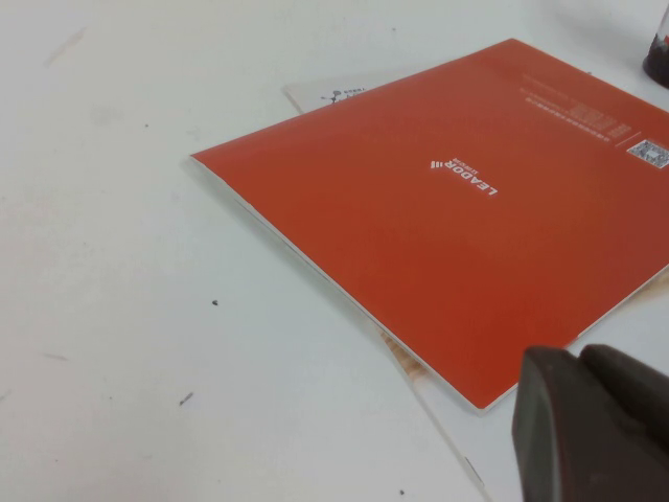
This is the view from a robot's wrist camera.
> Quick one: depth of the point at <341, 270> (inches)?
11.9 in.
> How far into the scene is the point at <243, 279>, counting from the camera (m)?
0.308 m.
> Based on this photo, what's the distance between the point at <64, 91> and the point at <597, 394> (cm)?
42.5 cm.
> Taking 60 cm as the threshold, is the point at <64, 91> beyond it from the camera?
No.
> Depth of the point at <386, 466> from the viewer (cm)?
23.9 cm.
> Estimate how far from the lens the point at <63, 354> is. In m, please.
0.276 m.
